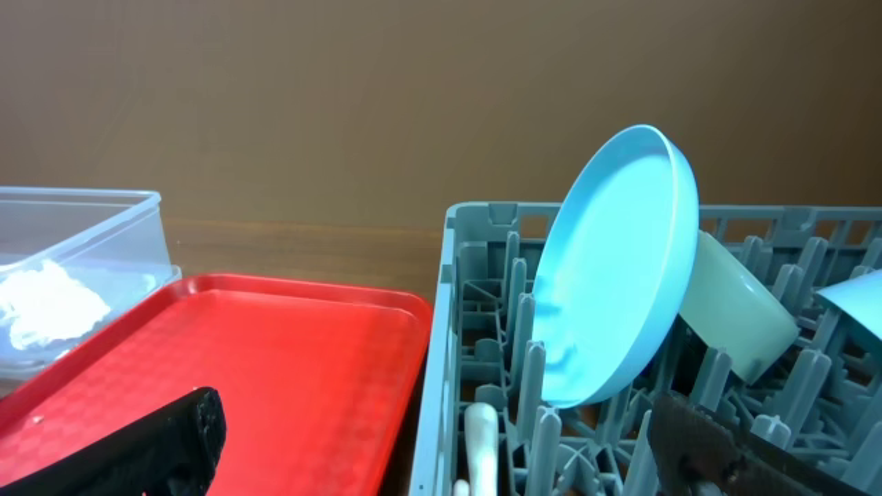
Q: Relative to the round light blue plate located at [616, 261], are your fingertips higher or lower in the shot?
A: lower
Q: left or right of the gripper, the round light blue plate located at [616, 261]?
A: right
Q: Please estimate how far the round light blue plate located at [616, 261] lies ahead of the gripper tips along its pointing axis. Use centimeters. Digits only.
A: 20.7
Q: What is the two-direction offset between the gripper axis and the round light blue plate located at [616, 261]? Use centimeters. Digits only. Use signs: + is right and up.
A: 12.4, -6.7
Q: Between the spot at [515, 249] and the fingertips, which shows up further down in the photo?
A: the fingertips
